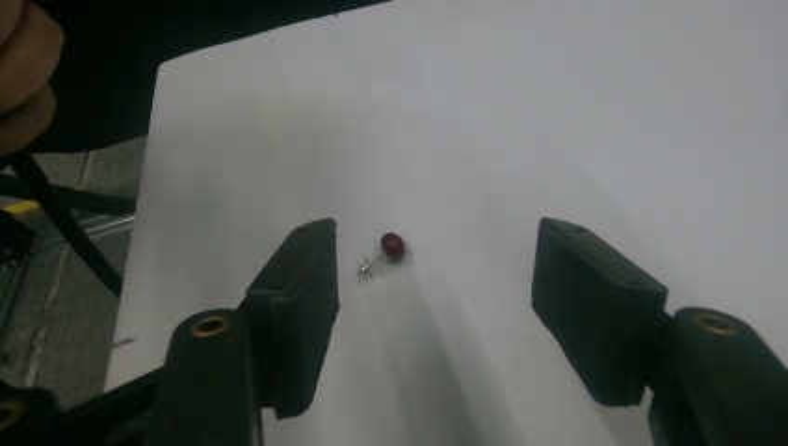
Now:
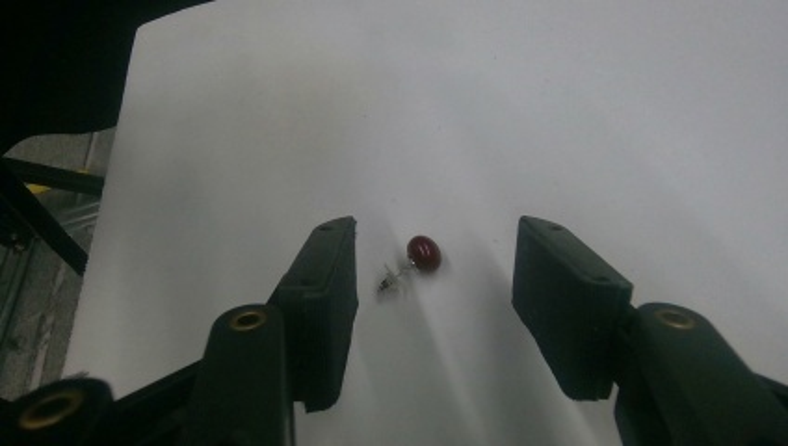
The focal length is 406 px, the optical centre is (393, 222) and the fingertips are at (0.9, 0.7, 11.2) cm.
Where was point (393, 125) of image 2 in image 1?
[377, 147]
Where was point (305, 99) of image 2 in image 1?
[304, 127]
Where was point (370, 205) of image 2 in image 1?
[359, 209]
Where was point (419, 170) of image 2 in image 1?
[396, 182]
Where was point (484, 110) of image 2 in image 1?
[452, 135]
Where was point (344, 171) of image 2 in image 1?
[337, 184]
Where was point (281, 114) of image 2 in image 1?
[284, 139]
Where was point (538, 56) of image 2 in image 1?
[498, 93]
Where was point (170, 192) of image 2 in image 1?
[193, 202]
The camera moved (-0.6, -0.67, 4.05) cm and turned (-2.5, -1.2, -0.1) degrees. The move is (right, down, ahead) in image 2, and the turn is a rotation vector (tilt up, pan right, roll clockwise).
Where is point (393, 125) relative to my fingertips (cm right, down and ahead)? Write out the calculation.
Match in image 1: (377, 147)
Lens distortion: small
Corrected for the turn = (377, 147) rotated by (2.5, 1.2, 0.1) degrees = (386, 129)
Parallax in x = 386 - 393 = -7 px, too small to triangulate
Depth by eye ≈ 16.2 cm
Right of the camera = (x - centre x) * depth / focal length = (393 - 393) * 16.2 / 406 = 0.0 cm
Down from the camera = (y - centre y) * depth / focal length = (125 - 222) * 16.2 / 406 = -3.9 cm
Offset = (right, down, depth) - fingertips = (0.0, -3.9, 16.2) - (0.9, 0.7, 11.2) = (-0.9, -4.6, 5.0) cm
Between the fingers? no
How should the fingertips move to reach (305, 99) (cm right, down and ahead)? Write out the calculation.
Match in image 1: (304, 127)
Lens distortion: small
Corrected for the turn = (304, 127) rotated by (2.5, 1.2, 0.1) degrees = (312, 108)
Parallax in y = 108 - 99 = 9 px, too small to triangulate
Depth by eye ≈ 17.9 cm
Right of the camera = (x - centre x) * depth / focal length = (305 - 393) * 17.9 / 406 = -3.9 cm
Down from the camera = (y - centre y) * depth / focal length = (99 - 222) * 17.9 / 406 = -5.4 cm
Offset = (right, down, depth) - fingertips = (-3.9, -5.4, 17.9) - (0.9, 0.7, 11.2) = (-4.8, -6.1, 6.7) cm
Between the fingers? no
